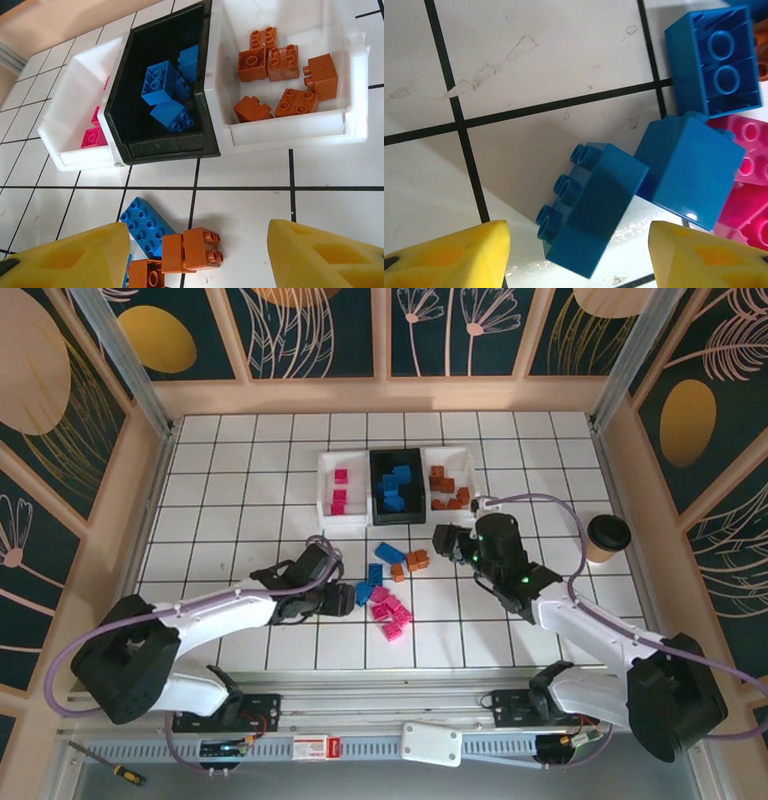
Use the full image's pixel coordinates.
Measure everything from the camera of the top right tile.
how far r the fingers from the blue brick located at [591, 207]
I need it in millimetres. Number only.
14
